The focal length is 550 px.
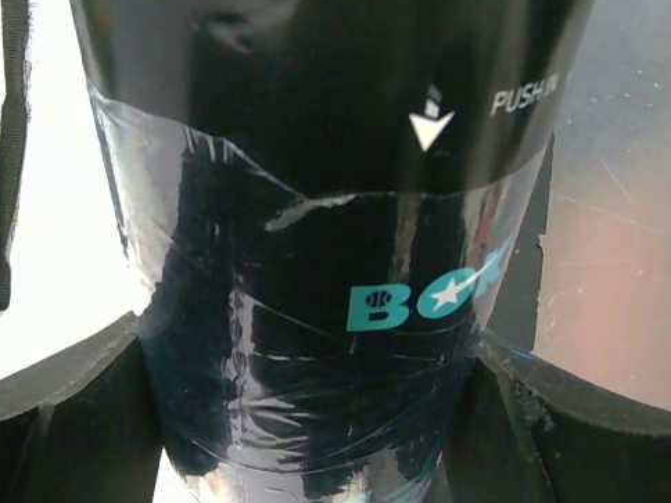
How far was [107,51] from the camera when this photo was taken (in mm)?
60

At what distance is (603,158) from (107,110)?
399mm

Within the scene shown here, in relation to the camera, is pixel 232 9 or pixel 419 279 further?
pixel 419 279

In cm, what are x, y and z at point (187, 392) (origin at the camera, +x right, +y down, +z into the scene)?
(-2.5, 2.4, 9.2)

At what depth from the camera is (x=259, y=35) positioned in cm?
5.0

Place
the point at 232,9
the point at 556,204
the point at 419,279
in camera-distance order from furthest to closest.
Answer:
the point at 556,204
the point at 419,279
the point at 232,9

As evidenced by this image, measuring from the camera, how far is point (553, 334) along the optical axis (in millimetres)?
375

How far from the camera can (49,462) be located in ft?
0.234

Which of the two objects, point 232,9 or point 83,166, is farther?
point 83,166

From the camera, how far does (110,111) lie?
6.6 centimetres

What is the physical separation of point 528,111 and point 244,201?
3.4 centimetres

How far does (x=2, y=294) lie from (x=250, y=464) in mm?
314

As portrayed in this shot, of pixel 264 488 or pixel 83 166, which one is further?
pixel 83 166

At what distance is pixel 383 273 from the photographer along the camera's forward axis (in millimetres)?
68

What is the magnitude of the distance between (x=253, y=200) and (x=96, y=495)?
6.1cm

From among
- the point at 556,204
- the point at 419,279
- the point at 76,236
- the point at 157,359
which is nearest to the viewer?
the point at 419,279

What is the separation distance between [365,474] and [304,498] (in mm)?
12

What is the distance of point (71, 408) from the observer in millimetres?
78

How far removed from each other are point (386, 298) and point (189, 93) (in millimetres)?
35

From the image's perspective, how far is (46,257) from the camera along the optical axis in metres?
0.345

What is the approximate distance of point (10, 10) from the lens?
356 mm

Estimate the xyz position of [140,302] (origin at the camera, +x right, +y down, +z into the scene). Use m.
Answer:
(-0.033, 0.009, 0.090)

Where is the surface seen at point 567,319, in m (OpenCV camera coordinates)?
(0.158, 0.046, 0.377)
